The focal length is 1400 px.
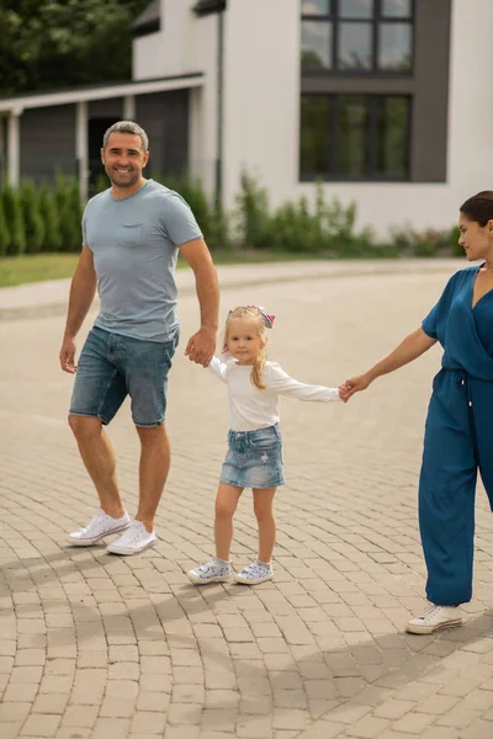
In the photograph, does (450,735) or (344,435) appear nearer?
(450,735)

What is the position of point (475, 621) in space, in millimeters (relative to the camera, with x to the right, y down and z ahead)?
(914, 1007, 5594)

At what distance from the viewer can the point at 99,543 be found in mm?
6797

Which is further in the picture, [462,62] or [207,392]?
[462,62]

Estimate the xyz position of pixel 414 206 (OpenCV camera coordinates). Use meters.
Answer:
(4.15, -4.03, 34.53)

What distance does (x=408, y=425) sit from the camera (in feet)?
34.4

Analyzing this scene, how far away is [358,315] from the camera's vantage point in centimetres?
1805

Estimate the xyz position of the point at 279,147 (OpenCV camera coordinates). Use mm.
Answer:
(782, -5324, 33500)

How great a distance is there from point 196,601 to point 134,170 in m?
1.95

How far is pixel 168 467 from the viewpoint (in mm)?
6719

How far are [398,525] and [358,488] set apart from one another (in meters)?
0.97

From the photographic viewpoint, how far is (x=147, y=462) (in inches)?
262

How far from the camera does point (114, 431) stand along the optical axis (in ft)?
33.3

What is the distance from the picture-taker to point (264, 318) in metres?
5.99

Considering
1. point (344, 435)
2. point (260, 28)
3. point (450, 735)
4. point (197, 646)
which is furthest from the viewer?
point (260, 28)

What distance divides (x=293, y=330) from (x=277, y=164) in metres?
17.6

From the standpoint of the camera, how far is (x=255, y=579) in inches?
239

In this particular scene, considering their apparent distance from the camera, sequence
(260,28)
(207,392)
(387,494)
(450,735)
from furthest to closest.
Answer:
(260,28), (207,392), (387,494), (450,735)

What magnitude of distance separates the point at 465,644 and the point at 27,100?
28947 millimetres

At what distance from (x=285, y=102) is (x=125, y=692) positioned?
29738mm

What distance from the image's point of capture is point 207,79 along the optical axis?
33.8 meters

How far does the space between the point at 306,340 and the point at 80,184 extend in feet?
56.6

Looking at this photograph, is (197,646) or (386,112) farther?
(386,112)
